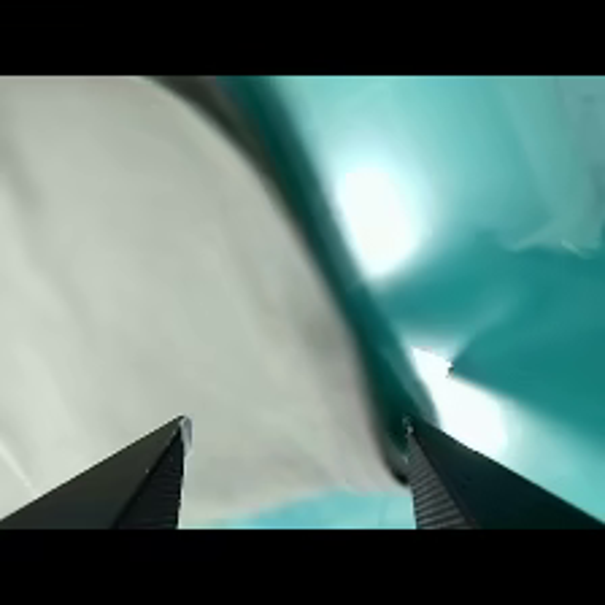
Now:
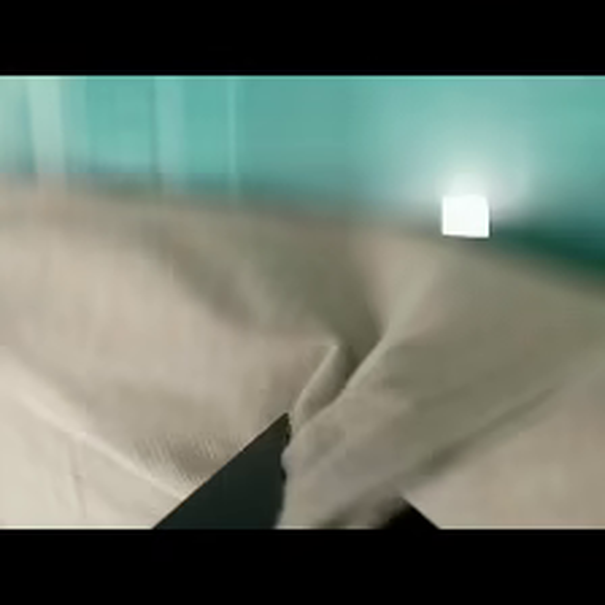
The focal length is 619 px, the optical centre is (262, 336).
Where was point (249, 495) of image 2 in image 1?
on the gripper
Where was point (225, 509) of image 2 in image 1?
on the gripper
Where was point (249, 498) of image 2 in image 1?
on the gripper
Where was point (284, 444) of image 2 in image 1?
on the gripper
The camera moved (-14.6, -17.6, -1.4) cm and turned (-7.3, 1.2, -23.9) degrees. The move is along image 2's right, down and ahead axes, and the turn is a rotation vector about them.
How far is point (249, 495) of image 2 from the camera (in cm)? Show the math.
In image 1: it moves with the camera, so can't triangulate
Depth ≈ 11.6 cm
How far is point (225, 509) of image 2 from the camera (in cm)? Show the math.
In image 1: it moves with the camera, so can't triangulate
Depth ≈ 11.1 cm
